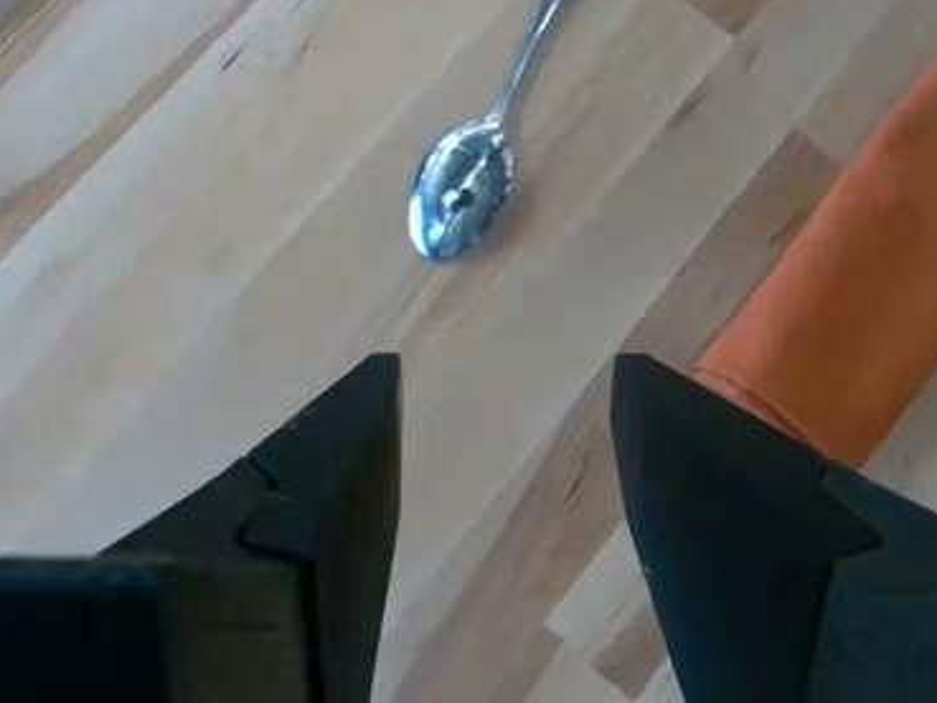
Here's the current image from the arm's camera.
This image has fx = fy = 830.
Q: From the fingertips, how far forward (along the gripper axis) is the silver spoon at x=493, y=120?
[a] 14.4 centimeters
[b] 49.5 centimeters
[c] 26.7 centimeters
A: c
